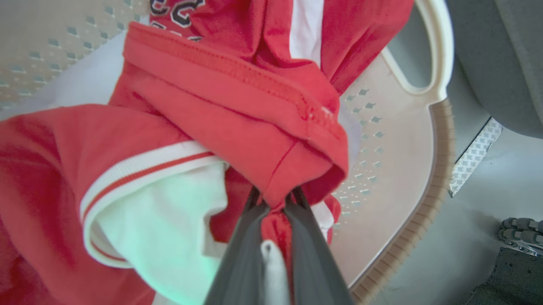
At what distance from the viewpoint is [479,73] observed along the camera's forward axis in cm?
27.0

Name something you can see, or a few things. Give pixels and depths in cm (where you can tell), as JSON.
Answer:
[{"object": "basket wall", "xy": [390, 140], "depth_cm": 16.1}, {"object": "clothing", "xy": [238, 110]}]

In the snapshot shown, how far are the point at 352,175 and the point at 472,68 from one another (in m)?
0.263

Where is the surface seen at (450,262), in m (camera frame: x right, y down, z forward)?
(0.309, 0.176, 0.347)

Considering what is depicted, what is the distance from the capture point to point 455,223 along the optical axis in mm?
344

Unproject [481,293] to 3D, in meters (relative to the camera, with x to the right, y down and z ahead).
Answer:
(0.398, 0.252, 0.369)

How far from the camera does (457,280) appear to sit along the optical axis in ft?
1.167

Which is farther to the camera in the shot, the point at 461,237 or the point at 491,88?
the point at 461,237

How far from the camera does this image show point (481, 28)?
0.231 metres

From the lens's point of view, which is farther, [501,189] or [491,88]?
[501,189]

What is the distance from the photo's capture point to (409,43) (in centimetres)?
29.5

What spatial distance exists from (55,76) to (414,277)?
491 mm

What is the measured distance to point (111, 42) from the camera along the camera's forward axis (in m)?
0.143

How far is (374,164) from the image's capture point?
0.571 feet

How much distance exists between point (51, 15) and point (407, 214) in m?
0.242

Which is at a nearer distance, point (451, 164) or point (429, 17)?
point (429, 17)

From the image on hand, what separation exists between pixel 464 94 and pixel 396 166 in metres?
0.291

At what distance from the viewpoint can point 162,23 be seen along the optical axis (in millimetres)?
142
